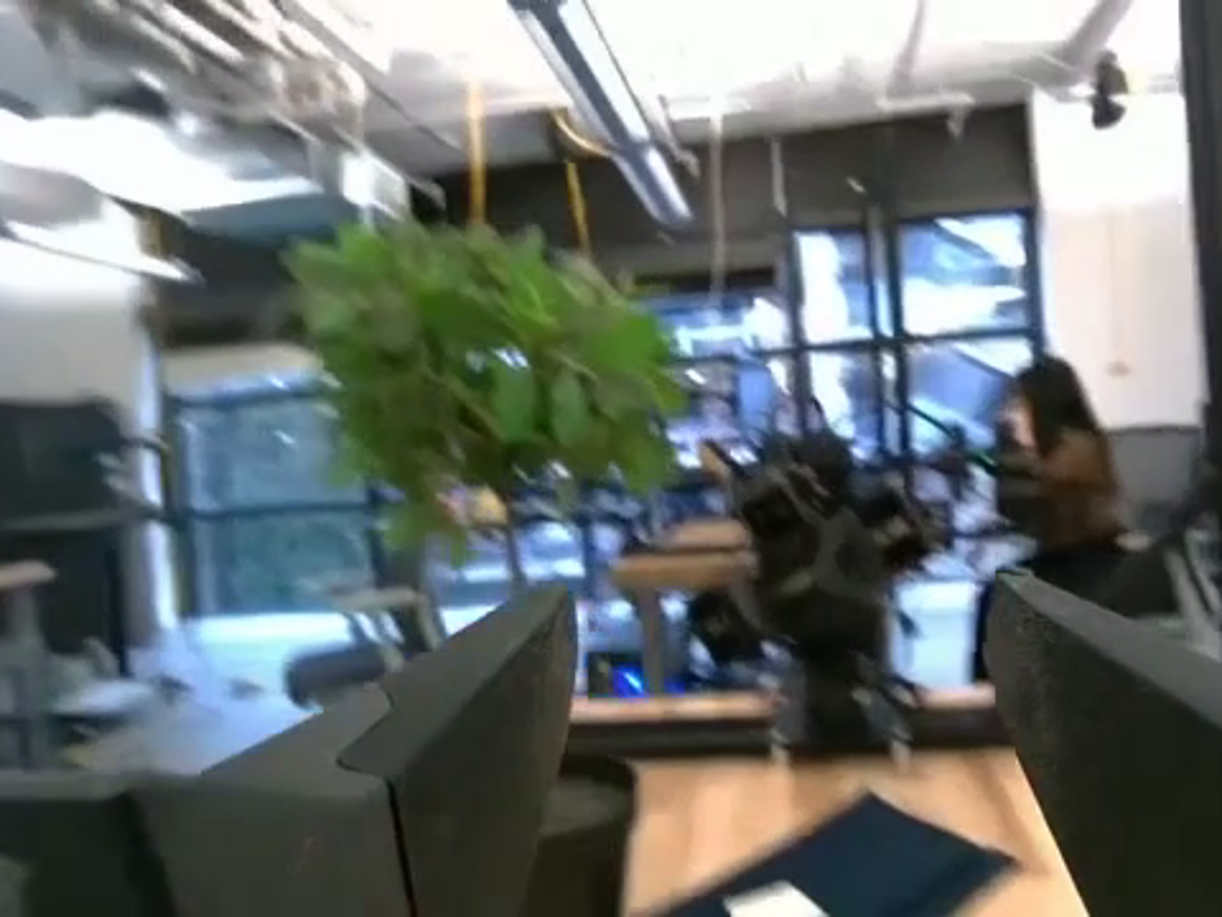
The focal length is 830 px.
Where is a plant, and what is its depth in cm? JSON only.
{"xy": [495, 355], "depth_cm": 41.5}
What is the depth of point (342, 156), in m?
4.635
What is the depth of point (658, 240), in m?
4.930
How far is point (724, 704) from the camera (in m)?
0.884
